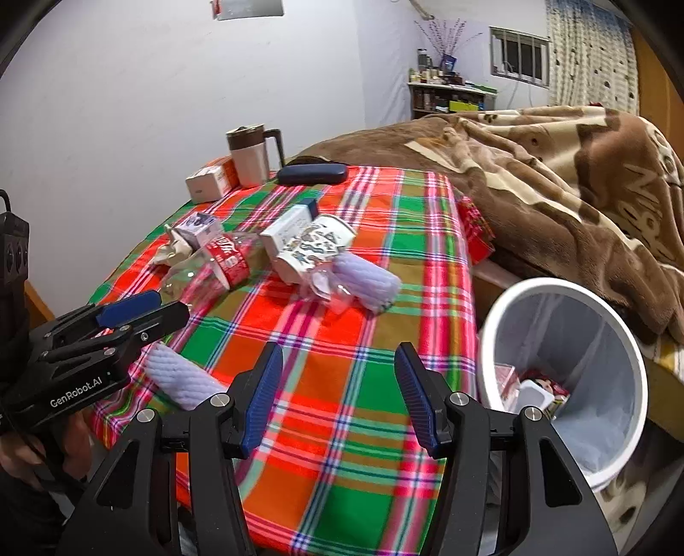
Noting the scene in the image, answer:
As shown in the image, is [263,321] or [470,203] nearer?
[263,321]

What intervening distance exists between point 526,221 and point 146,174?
4.131ft

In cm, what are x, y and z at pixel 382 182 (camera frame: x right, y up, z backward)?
(9.0, 19.2, -46.9)

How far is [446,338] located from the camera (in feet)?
0.72

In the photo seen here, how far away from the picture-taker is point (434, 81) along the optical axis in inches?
65.83

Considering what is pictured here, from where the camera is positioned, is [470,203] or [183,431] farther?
[470,203]

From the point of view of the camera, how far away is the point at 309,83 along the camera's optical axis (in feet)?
3.82

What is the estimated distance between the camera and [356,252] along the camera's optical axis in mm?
323

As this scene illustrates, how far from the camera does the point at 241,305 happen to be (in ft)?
0.92

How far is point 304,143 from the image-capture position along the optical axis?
1361 mm

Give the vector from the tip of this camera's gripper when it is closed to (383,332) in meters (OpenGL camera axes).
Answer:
(0.043, -0.008, -0.107)

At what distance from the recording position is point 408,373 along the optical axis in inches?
3.77

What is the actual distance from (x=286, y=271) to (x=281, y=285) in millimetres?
33

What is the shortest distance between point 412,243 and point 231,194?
406mm

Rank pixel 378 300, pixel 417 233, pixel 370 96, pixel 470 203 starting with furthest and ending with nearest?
pixel 370 96, pixel 470 203, pixel 417 233, pixel 378 300

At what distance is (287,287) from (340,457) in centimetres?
19.0

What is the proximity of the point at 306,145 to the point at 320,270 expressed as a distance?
4.543ft

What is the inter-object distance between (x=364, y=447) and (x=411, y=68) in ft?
8.63

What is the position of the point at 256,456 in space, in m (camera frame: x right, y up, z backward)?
(-0.059, -0.131, -0.161)

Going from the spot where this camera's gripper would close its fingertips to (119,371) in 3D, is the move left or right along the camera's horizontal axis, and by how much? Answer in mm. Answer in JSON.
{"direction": "left", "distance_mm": 101}

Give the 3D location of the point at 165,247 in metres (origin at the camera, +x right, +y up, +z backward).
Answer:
(-0.277, 0.059, -0.362)

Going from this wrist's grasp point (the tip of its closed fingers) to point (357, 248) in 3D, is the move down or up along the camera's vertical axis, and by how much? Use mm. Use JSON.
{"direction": "up", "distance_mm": 80}

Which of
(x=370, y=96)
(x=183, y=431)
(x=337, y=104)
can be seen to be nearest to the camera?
(x=183, y=431)

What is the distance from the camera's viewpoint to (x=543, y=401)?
22.3 centimetres

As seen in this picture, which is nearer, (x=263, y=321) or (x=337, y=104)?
(x=263, y=321)

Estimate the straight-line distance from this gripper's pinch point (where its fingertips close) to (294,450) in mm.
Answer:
99

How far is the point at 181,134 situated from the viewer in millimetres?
842
